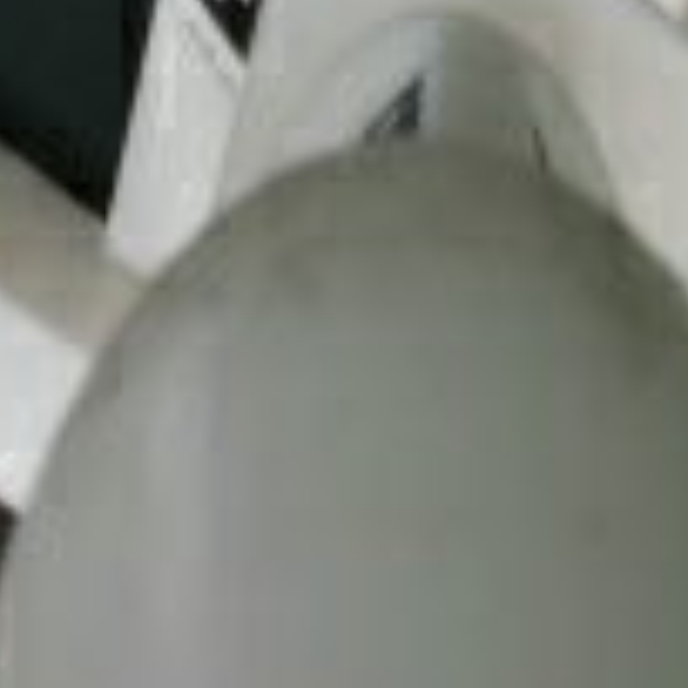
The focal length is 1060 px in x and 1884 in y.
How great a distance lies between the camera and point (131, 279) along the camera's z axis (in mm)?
193

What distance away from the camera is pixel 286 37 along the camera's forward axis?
0.127m

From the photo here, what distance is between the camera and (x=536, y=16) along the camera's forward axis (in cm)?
12.6

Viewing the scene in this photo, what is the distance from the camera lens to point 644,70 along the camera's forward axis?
129mm

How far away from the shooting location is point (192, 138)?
185 mm

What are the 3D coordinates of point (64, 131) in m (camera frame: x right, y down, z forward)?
(-0.051, -0.022, 0.196)

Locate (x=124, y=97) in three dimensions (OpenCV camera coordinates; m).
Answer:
(-0.040, -0.025, 0.194)

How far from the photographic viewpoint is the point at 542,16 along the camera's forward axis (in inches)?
4.98

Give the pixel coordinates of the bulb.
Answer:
(428, 603)

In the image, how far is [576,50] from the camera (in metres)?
0.128

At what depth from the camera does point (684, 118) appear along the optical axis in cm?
13.0

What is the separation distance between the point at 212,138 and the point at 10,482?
47mm
